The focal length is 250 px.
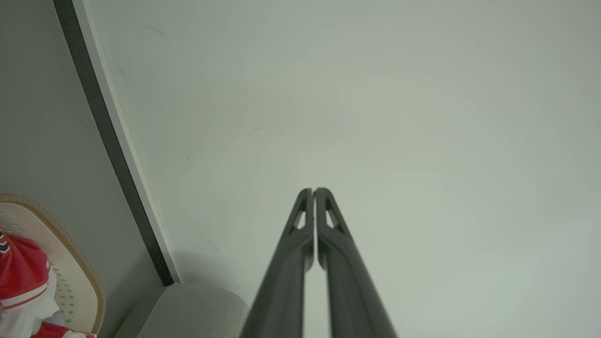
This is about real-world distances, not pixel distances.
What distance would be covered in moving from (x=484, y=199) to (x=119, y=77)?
0.95 meters

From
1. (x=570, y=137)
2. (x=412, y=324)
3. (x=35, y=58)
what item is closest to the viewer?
(x=35, y=58)

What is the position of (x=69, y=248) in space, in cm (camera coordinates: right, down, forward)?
(-35.8, 12.4, 37.8)

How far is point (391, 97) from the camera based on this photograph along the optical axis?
21.47 inches

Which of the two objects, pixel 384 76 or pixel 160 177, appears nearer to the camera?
pixel 384 76

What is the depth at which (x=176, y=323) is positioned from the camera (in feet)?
1.99

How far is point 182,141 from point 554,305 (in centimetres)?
130.7

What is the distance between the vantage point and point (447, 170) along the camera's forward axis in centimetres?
61.4

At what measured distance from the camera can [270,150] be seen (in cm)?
61.8

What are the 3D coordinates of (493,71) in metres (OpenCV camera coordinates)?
(0.411, -0.209, 0.508)

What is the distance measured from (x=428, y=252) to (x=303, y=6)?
73.1 cm

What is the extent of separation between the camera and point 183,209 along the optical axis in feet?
2.35

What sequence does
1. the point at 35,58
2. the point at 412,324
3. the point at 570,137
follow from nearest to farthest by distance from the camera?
the point at 35,58, the point at 570,137, the point at 412,324

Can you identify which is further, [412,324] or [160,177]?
[412,324]

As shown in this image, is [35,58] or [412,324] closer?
[35,58]

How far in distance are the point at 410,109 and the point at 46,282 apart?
709 mm

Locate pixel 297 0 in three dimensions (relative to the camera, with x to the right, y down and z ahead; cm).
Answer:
(-0.5, -32.1, 47.8)

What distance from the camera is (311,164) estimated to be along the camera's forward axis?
0.63 meters

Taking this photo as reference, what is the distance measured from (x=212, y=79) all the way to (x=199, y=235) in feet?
1.51

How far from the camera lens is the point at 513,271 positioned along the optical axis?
0.74m

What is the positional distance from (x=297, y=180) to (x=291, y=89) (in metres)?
0.23

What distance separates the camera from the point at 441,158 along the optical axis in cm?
60.1

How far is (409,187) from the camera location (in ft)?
2.10
